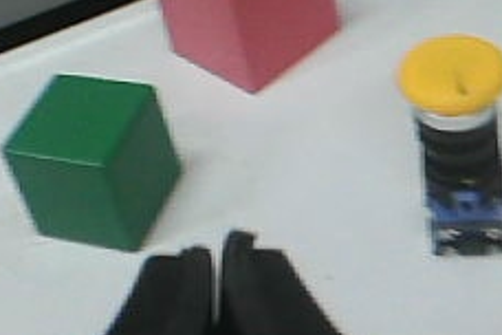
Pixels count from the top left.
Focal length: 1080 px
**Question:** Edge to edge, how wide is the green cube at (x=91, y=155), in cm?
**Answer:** About 7.5 centimeters.

